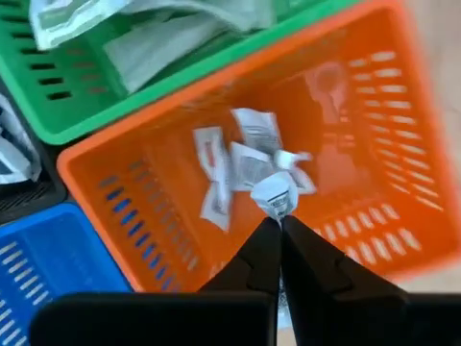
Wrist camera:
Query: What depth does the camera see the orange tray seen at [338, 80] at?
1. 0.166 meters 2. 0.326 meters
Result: 1. 0.166 meters
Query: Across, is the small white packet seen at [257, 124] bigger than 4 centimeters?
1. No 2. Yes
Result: 1. No
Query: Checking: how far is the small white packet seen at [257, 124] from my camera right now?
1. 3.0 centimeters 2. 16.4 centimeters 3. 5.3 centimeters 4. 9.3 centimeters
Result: 2. 16.4 centimeters
